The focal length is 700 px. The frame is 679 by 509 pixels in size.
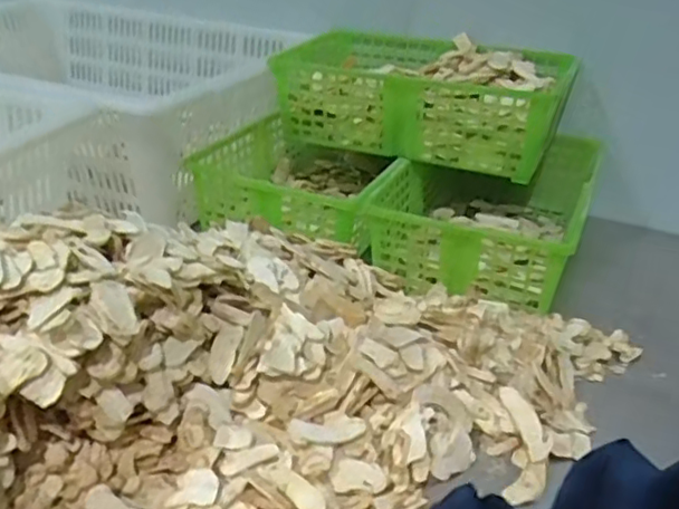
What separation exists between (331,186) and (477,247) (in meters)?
0.343

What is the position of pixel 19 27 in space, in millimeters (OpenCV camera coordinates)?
(-538, -382, 1174)

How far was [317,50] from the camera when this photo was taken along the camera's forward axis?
1007mm

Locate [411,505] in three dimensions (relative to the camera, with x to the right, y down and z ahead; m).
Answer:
(0.052, 0.179, 0.499)

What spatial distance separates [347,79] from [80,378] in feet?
1.659

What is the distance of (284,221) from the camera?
780mm

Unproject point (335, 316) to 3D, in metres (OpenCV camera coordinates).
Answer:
(-0.003, 0.053, 0.598)

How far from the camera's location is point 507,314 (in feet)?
2.236

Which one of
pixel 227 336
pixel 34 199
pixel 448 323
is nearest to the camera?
pixel 227 336

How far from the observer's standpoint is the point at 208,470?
494mm

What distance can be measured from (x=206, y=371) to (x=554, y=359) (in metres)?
0.302

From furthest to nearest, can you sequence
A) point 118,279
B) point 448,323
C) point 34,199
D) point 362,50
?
point 362,50
point 34,199
point 448,323
point 118,279

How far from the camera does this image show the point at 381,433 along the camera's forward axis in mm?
543

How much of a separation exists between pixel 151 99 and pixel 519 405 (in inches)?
34.13

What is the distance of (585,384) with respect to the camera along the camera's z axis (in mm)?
645

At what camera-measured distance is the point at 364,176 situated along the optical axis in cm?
106.1

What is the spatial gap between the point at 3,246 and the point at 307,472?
265mm

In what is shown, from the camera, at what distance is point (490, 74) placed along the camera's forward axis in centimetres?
85.8

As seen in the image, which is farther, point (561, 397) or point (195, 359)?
point (561, 397)

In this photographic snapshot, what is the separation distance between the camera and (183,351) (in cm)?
52.4

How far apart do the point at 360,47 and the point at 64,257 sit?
0.684 m

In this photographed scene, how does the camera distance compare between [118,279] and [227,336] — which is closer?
[118,279]

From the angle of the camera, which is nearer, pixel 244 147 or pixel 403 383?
pixel 403 383
